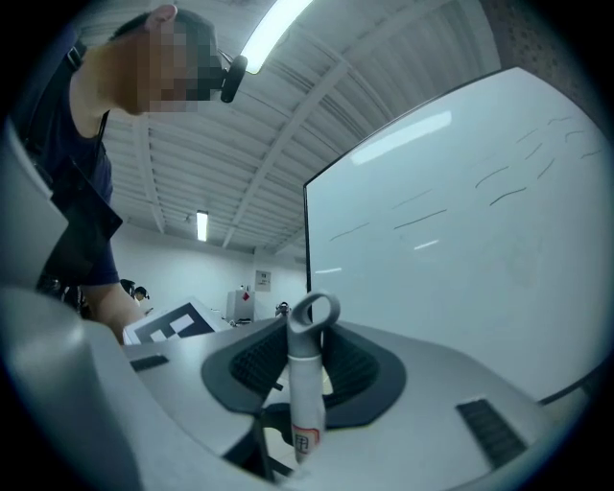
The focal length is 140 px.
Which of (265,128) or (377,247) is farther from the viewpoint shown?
(265,128)

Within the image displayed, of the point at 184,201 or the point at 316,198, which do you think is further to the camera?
the point at 184,201

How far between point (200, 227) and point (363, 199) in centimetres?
296.7

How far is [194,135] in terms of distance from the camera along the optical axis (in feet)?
4.01

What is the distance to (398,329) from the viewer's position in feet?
0.83

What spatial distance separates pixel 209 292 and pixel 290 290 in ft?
7.43

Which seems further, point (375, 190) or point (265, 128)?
point (265, 128)

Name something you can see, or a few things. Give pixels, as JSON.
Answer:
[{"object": "slimmer white handle", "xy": [308, 375]}]

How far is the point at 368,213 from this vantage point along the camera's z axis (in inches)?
15.25

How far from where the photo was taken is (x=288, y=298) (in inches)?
163.79

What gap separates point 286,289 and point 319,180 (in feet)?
13.35

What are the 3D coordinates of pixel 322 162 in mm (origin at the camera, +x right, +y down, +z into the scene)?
(234, -1095, 1809)

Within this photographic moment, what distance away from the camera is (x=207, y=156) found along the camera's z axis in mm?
1527

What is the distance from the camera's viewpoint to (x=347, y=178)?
0.48m

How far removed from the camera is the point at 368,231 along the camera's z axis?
0.37m

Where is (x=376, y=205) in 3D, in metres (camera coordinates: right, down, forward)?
(0.199, -0.105, 0.375)

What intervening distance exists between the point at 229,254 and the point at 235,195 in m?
2.16

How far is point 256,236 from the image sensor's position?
11.980 ft
